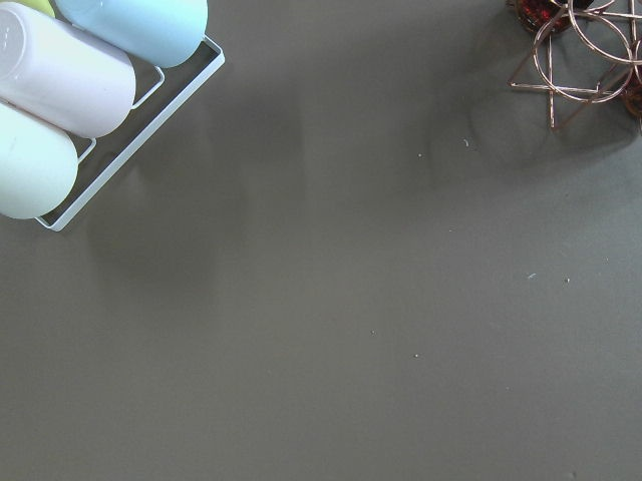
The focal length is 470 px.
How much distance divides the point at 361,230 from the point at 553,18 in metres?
0.249

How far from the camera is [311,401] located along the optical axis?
0.395 m

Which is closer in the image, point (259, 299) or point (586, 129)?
point (259, 299)

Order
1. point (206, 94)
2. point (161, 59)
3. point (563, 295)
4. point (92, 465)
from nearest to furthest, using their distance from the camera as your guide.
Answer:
1. point (161, 59)
2. point (92, 465)
3. point (563, 295)
4. point (206, 94)

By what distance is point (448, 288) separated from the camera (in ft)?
1.364

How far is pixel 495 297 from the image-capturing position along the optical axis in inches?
16.34

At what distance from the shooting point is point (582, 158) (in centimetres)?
44.2

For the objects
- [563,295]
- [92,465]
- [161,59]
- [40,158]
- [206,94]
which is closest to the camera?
[40,158]

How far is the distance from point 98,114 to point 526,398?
0.408 metres

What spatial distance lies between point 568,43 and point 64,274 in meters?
0.527

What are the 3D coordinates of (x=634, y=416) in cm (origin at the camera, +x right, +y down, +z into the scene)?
(26.9, 14.9, 39.8)

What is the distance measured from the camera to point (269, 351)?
40.2 centimetres

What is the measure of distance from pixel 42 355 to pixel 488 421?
38.3cm

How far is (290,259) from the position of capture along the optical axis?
0.418 metres

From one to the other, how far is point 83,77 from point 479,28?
0.368 m

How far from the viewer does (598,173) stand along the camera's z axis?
43.9 cm

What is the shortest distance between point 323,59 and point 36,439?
423 millimetres

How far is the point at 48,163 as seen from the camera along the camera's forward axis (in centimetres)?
31.8

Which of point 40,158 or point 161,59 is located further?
point 161,59

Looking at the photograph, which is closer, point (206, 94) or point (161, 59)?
point (161, 59)

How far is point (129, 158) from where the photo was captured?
1.418ft

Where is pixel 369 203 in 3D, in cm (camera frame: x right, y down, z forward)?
(4.4, -3.6, 42.9)

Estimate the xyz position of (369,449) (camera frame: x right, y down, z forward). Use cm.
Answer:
(4.0, 17.2, 38.9)
